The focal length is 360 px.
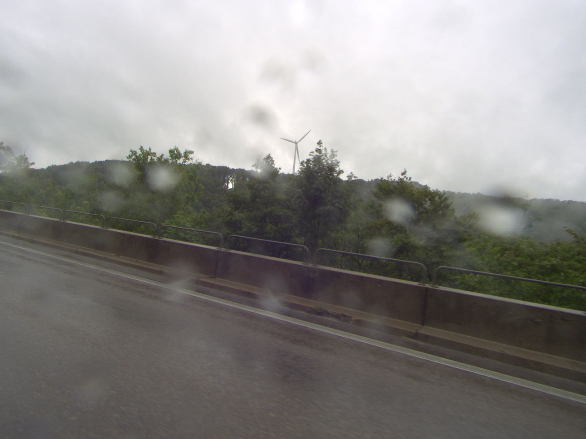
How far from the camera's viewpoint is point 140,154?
19908 mm

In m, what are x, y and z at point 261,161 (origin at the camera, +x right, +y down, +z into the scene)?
(-1.47, -2.57, 16.62)

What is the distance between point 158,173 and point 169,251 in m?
11.6

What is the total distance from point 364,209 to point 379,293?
10769mm

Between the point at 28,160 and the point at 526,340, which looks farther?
the point at 28,160

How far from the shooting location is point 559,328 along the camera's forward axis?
586 centimetres

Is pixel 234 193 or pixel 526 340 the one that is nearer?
pixel 526 340

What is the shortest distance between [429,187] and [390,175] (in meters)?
1.72

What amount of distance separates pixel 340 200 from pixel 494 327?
301 inches

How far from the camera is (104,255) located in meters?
10.5

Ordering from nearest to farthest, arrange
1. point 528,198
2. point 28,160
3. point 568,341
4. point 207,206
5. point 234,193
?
1. point 568,341
2. point 234,193
3. point 528,198
4. point 207,206
5. point 28,160

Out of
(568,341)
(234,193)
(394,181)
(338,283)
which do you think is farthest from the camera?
(394,181)

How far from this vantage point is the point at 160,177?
1807 cm

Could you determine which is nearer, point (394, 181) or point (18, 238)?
point (18, 238)

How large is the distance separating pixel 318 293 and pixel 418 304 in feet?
6.63

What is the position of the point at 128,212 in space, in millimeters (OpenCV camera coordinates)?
(-10056, -429, 21581)

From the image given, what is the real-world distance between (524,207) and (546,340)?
14.9 m

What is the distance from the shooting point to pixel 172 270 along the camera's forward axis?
9.18 meters

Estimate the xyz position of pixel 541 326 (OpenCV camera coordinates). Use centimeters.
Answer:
(399, 165, 597)

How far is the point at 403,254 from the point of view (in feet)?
48.3

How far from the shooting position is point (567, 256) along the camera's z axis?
10835 millimetres

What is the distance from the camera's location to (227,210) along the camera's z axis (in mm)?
18848

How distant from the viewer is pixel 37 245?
11.6 metres
